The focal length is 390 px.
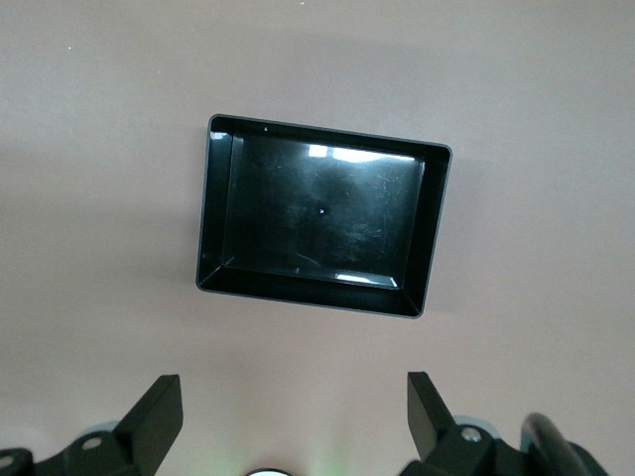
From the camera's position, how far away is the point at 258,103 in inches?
23.31

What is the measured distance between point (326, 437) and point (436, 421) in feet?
2.114

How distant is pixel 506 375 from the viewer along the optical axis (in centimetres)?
65.5

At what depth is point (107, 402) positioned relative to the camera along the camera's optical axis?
0.684 meters

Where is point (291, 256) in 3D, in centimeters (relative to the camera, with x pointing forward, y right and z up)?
(62.9, -4.7, -2.7)

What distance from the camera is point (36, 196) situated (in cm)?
62.3

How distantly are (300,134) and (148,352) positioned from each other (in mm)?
454

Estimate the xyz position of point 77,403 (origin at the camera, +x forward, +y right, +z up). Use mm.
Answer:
(685, -436, -295)

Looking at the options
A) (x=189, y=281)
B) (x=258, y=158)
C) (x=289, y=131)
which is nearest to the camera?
(x=289, y=131)

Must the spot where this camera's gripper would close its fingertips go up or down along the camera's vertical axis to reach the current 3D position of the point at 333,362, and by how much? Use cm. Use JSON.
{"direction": "down", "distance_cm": 15.1}

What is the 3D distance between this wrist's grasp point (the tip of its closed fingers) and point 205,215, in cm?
40.4

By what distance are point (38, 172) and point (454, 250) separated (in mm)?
688

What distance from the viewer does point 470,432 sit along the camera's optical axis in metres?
0.103

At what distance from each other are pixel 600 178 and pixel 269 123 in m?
0.519

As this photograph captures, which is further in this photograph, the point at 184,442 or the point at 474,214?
the point at 184,442

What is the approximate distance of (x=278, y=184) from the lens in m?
0.610

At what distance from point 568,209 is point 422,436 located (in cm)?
61.1

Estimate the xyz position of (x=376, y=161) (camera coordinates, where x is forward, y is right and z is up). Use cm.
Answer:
(60.0, 8.8, 12.2)

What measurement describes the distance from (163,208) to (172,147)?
100mm

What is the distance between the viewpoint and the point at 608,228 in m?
0.609

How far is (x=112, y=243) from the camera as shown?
0.634 metres

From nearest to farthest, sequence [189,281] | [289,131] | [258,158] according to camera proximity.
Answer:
[289,131]
[258,158]
[189,281]

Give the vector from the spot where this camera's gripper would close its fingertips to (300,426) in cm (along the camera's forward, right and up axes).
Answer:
(51.7, -2.5, -27.4)

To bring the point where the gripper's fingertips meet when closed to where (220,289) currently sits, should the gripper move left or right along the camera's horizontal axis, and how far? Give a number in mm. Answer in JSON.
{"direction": "left", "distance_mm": 129}

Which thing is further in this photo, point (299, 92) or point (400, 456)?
point (400, 456)

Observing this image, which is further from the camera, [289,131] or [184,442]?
[184,442]

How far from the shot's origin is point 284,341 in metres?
0.655
